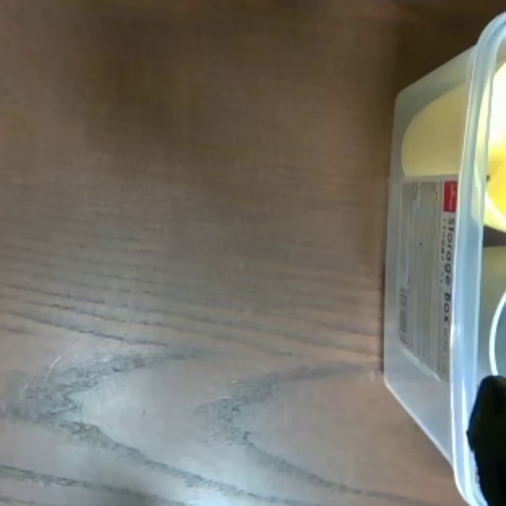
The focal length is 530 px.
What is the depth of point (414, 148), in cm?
24.6
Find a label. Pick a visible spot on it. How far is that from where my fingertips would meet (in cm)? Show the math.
Where the fingertips would meet: pixel (204, 408), depth ≈ 9.5 cm
Label: pixel (427, 196), depth ≈ 22.5 cm
Forward = object depth − fingertip depth = 22.5 − 9.5 = 13.0 cm
Right of the fingertips ≈ 9.4 cm
Down from the fingertips ≈ -4.4 cm
Straight-line distance = √(forward² + right² + down²) = √(13.0² + 9.4² + (-4.4)²) = 16.6 cm
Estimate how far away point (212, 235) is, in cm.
27.3
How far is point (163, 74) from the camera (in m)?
0.27
